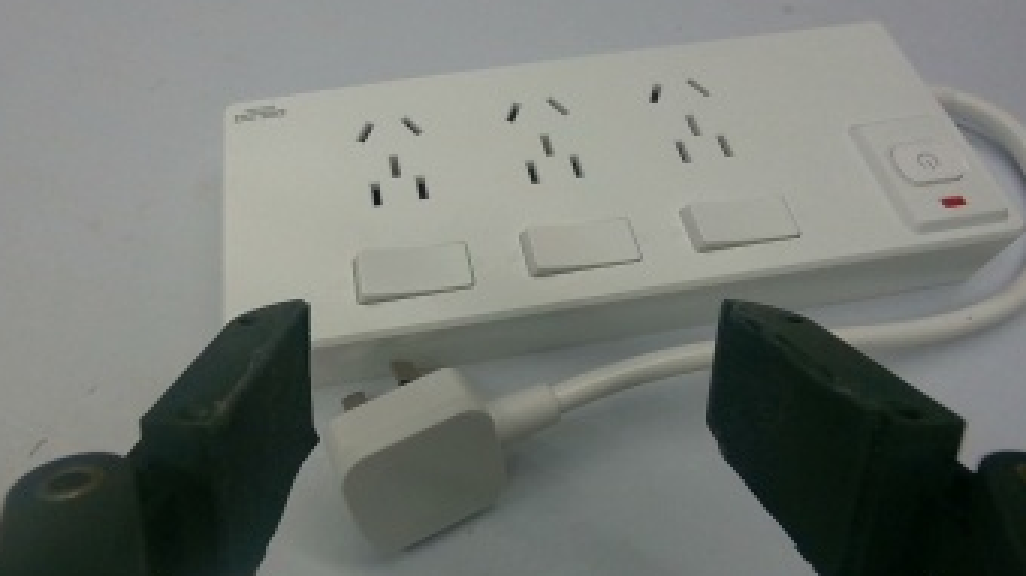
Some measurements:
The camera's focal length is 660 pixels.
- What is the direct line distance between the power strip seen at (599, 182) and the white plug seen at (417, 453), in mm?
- 91 millimetres
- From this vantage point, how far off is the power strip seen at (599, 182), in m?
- 0.180 metres
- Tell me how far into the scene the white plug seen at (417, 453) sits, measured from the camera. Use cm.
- 13.8 centimetres
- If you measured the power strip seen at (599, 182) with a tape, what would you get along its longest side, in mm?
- 208 millimetres
